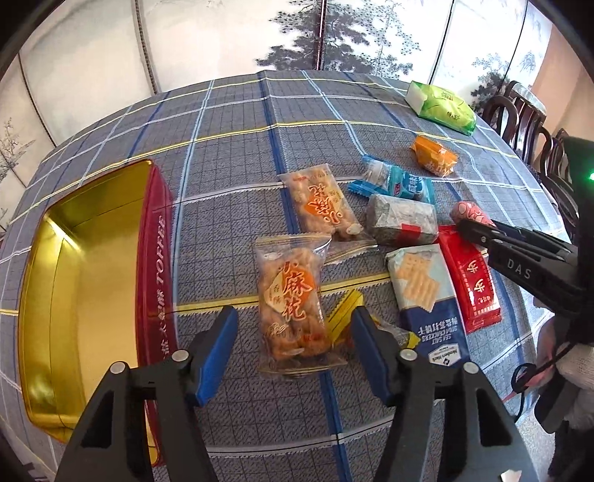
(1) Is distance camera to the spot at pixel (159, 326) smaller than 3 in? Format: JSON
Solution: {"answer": false}
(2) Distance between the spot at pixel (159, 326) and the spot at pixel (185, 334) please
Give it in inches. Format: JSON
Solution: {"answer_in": 1.0}
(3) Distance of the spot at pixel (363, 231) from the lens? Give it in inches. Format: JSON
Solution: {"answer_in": 6.9}
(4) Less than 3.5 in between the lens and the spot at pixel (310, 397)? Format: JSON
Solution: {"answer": false}
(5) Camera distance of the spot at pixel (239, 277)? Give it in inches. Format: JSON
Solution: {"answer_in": 6.6}
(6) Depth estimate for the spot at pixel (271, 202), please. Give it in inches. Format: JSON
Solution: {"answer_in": 8.0}
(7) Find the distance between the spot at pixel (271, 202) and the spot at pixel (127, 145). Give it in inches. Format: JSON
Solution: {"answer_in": 11.0}
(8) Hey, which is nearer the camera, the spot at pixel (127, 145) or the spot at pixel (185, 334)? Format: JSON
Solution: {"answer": "spot at pixel (185, 334)"}
